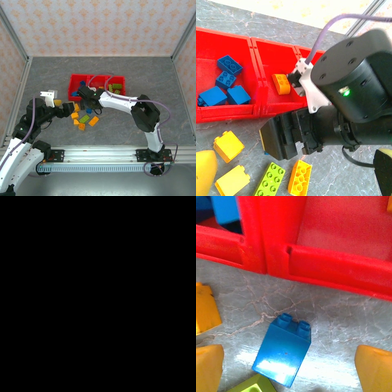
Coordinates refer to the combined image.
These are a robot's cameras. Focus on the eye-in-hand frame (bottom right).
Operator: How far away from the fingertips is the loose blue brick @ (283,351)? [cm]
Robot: roughly 2 cm
